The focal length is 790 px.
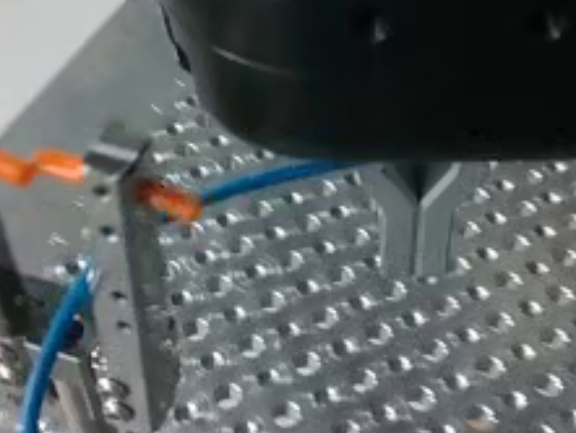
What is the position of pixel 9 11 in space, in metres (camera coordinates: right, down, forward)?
(-0.144, -0.106, 0.423)

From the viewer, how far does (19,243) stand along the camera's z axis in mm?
299

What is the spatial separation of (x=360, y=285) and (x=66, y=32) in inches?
8.51

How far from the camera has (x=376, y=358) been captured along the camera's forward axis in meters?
0.270

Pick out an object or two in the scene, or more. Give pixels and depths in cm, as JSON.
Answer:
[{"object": "post", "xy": [136, 296], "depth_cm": 10.7}, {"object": "orange clip", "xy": [168, 196], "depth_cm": 9.4}]

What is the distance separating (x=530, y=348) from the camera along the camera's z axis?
27.5 centimetres

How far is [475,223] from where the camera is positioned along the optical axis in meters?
0.313

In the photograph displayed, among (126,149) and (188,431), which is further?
(188,431)

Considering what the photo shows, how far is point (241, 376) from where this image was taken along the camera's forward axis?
0.867ft

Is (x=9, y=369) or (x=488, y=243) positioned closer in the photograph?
(x=9, y=369)

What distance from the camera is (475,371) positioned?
0.268 metres

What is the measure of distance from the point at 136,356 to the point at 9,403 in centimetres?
15.7

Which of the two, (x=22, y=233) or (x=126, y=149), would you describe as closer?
(x=126, y=149)

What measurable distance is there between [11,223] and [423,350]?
159mm

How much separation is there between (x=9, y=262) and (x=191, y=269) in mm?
172

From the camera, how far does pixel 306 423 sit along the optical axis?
0.832 ft

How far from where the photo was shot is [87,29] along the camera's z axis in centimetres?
41.1

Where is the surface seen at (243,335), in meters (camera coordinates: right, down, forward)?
(-0.015, 0.041, 0.275)
